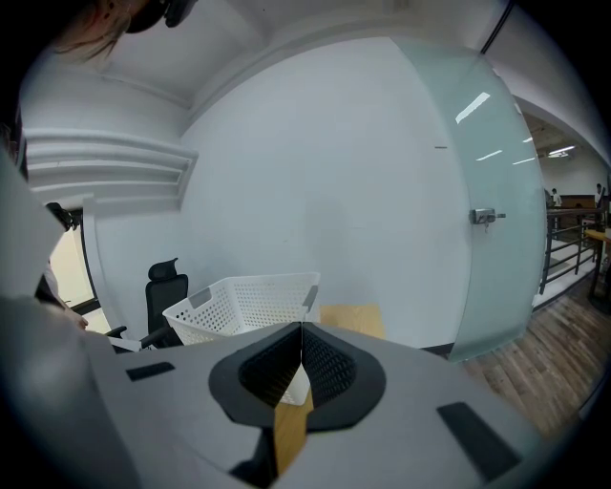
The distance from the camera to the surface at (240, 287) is 0.477 m.
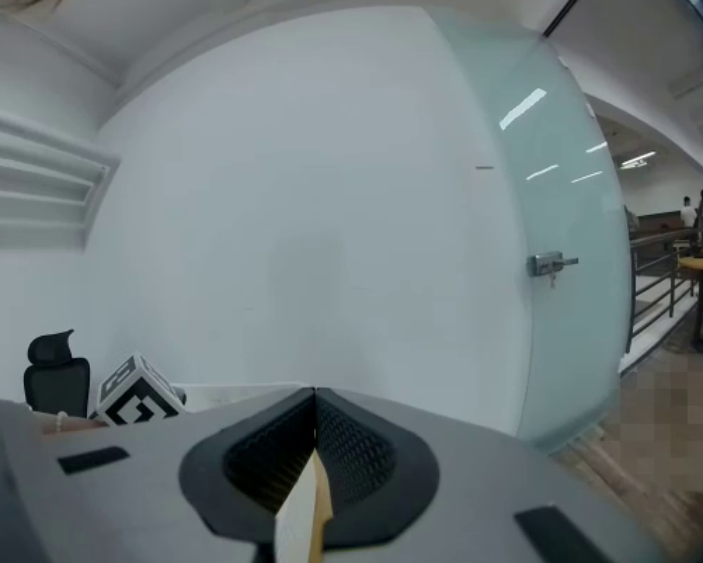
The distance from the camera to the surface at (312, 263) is 0.780 m.
